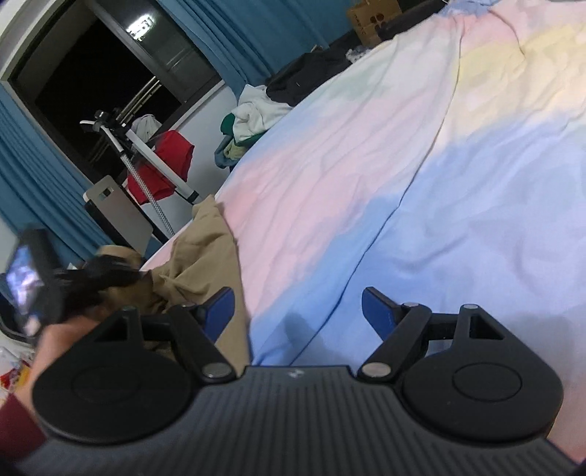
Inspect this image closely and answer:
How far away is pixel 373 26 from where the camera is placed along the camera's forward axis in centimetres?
122.9

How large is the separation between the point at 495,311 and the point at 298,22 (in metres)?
1.798

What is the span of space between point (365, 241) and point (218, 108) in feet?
5.115

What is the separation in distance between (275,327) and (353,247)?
0.308ft

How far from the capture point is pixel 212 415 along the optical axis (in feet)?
0.140

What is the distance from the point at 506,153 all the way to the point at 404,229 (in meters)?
0.117

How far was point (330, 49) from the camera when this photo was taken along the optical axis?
1099 millimetres

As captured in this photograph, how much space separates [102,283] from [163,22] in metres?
1.860

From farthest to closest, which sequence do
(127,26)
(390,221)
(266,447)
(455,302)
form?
(127,26) > (390,221) > (455,302) > (266,447)

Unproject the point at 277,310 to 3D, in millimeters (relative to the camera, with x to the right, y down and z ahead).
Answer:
(-18, 71, 230)

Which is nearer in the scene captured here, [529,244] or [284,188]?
[529,244]

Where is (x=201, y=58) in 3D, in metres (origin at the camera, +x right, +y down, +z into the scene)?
(-0.623, -1.109, 1.422)

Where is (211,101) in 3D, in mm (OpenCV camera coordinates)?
(-517, -774, 1451)

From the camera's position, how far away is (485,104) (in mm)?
228

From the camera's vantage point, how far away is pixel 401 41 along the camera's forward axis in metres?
0.480

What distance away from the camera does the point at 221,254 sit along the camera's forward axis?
13.29 inches

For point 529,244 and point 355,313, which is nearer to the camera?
point 529,244

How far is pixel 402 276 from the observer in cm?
17.5

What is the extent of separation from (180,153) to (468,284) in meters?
1.307

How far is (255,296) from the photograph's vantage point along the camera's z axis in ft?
0.855

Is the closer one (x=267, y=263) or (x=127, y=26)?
(x=267, y=263)

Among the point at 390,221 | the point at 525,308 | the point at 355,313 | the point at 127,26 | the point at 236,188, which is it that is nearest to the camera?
the point at 525,308

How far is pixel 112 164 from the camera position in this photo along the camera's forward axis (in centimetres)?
183.9
